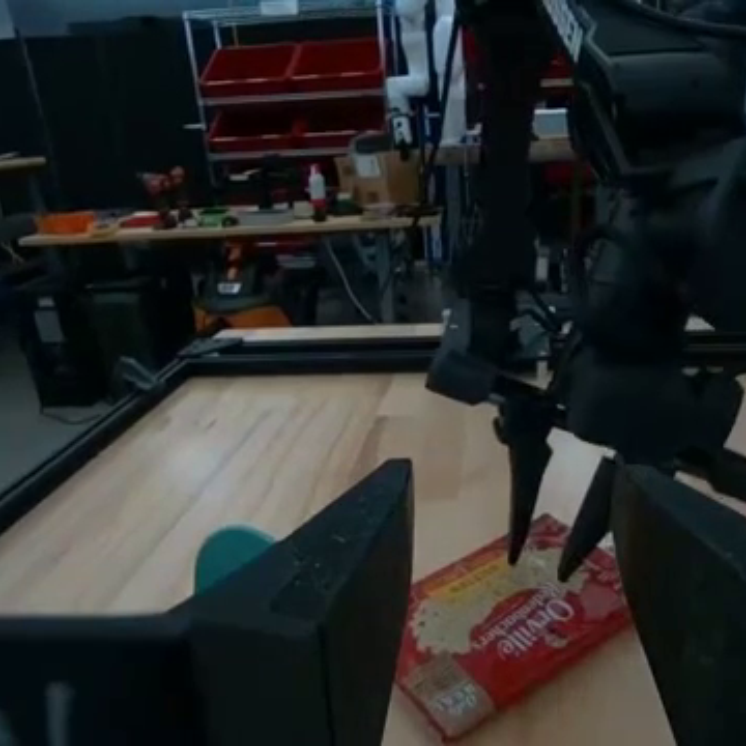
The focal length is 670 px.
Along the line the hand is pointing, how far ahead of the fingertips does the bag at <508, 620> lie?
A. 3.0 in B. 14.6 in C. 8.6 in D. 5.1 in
C. 8.6 in
